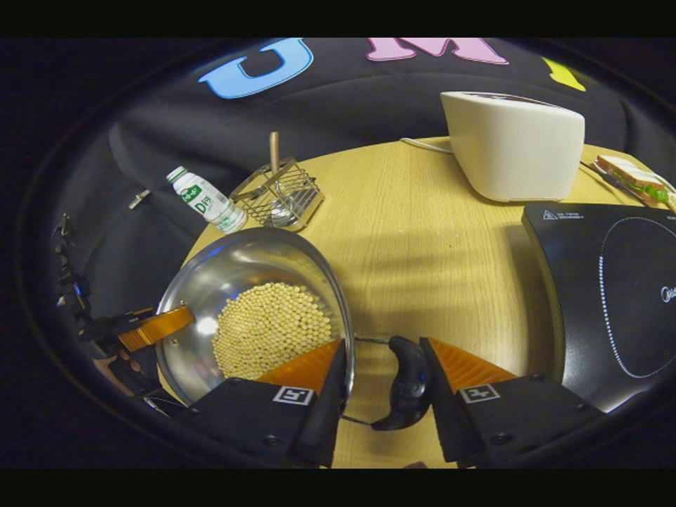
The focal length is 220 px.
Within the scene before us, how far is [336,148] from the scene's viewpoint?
2.098ft

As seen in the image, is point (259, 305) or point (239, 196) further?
point (239, 196)

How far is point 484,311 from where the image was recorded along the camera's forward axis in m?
0.140

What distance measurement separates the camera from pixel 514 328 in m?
0.119

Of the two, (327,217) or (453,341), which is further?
(327,217)

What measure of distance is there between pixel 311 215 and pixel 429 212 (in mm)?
176

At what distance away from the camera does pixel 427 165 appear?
0.301m

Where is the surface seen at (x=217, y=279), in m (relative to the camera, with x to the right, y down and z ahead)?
(-0.163, 0.034, 0.241)

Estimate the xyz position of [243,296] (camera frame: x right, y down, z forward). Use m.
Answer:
(-0.124, 0.057, 0.245)

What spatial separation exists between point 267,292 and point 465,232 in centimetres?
23.2

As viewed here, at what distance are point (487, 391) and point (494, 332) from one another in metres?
0.107

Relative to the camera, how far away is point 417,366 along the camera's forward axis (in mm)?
90

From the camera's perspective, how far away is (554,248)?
98mm

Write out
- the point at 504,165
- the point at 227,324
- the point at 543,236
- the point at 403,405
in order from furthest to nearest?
the point at 227,324
the point at 504,165
the point at 543,236
the point at 403,405

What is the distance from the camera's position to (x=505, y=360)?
107 millimetres

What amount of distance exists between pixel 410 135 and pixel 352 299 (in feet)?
1.887

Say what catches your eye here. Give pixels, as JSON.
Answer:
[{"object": "black induction cooktop", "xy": [625, 295]}, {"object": "sandwich", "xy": [635, 180]}]

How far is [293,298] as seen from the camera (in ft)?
0.711
